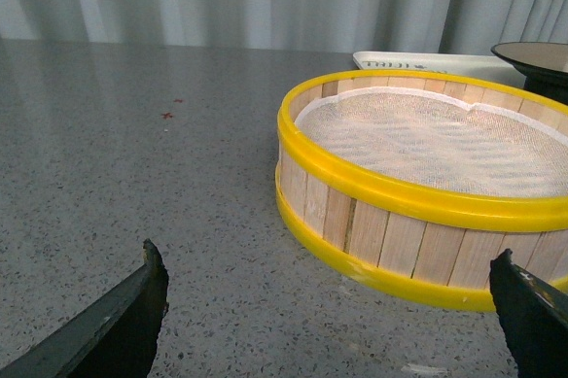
the steamer basket at pixel x=421, y=243 horizontal side vs hand = right
